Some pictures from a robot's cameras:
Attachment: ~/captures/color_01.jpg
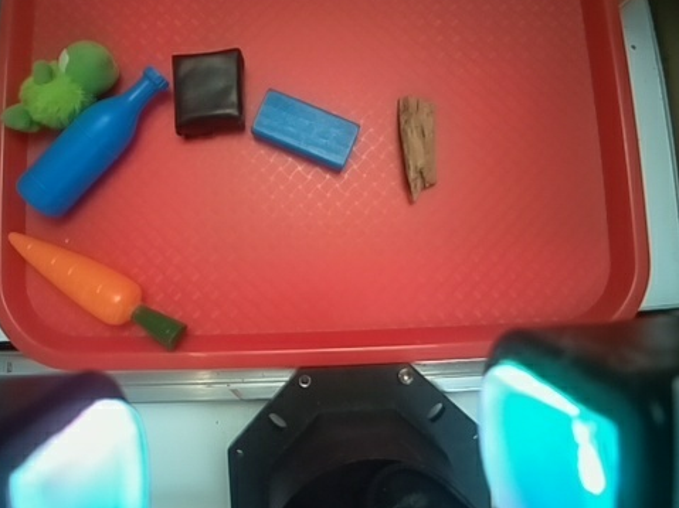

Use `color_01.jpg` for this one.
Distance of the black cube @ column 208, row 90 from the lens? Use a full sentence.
The camera is separated from the black cube @ column 208, row 90 by 27.1 cm.
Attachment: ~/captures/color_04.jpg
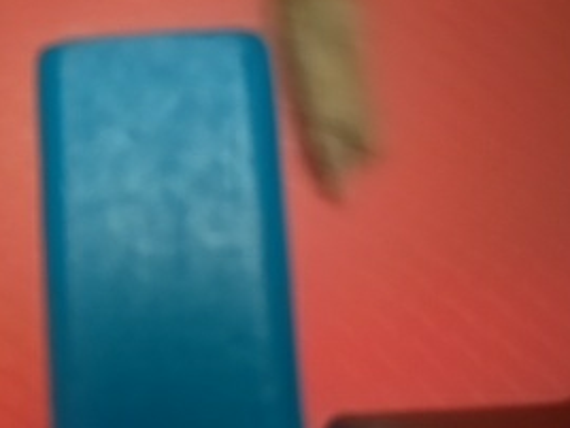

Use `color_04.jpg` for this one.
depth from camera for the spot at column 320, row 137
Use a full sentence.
The spot at column 320, row 137 appears at a camera distance of 19.8 cm.
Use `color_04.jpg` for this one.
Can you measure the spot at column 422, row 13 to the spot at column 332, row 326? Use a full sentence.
Measured in 3D, the distance from the spot at column 422, row 13 to the spot at column 332, row 326 is 9.5 cm.
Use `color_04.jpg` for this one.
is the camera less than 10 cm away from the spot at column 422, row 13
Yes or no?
no
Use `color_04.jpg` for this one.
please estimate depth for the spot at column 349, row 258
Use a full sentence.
In camera coordinates, the spot at column 349, row 258 has a depth of 20.4 cm.
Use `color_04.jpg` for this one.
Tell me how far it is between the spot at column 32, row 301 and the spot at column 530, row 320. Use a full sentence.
The real-world distance between the spot at column 32, row 301 and the spot at column 530, row 320 is approximately 14.3 cm.
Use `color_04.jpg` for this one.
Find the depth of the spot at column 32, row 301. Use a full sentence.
The depth of the spot at column 32, row 301 is 18.9 cm.
